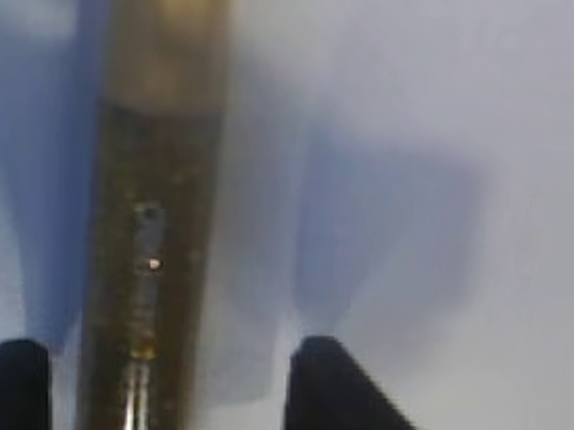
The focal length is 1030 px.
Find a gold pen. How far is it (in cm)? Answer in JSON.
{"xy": [161, 101], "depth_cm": 10.5}
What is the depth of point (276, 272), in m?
0.127
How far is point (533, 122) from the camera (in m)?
0.121
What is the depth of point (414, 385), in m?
0.135
